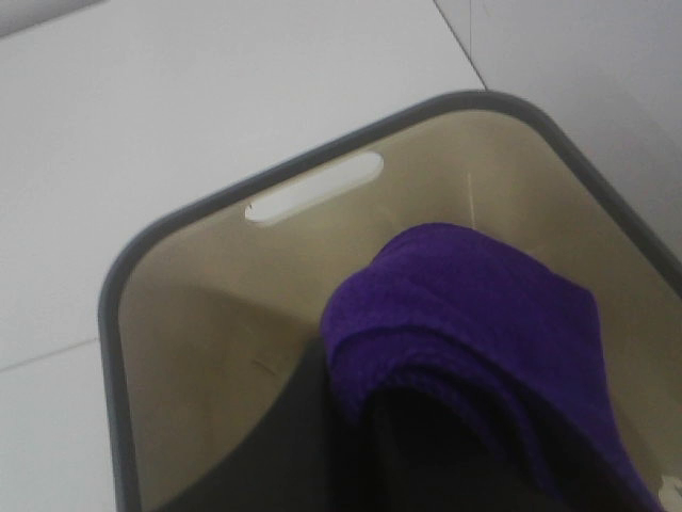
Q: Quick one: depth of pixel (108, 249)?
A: That's 53.5 cm.
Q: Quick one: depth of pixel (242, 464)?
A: That's 7.1 cm.
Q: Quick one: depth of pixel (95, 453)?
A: That's 43.4 cm.
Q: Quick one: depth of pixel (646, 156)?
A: That's 47.7 cm.
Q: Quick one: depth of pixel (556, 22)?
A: That's 54.2 cm.
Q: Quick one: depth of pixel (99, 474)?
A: That's 42.4 cm.
